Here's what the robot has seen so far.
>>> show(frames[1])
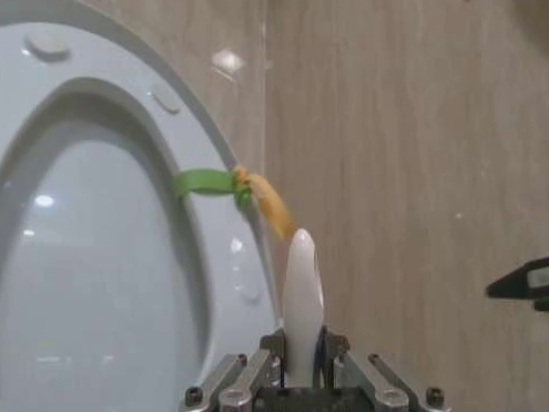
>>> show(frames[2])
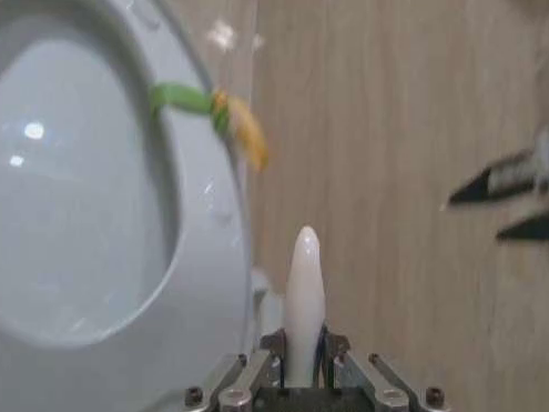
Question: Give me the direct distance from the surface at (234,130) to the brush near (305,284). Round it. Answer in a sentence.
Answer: Going straight from the surface at (234,130) to the brush near (305,284) covers 33 centimetres.

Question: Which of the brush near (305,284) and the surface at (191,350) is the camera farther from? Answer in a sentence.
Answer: Of the brush near (305,284) and the surface at (191,350), the one with the larger depth is the surface at (191,350).

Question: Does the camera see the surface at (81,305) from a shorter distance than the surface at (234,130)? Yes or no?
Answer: Yes.

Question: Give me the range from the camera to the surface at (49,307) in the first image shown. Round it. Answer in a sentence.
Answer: By my estimate, the surface at (49,307) in the first image shown is 35 centimetres from the camera.

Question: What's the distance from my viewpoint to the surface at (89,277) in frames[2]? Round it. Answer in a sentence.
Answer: The estimated depth of the surface at (89,277) in frames[2] from the camera is 37 centimetres.

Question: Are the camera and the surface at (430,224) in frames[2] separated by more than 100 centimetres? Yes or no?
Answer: No.

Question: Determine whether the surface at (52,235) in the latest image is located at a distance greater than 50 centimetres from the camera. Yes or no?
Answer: No.

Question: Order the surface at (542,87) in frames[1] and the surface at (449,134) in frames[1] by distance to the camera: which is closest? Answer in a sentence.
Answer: Of the surface at (542,87) in frames[1] and the surface at (449,134) in frames[1], the camera is closer to the surface at (542,87) in frames[1].

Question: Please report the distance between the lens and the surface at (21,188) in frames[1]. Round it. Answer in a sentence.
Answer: The distance from the camera to the surface at (21,188) in frames[1] is 37 centimetres.

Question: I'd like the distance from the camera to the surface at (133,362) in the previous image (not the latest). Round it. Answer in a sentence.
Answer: The range from the camera to the surface at (133,362) in the previous image (not the latest) is 38 centimetres.

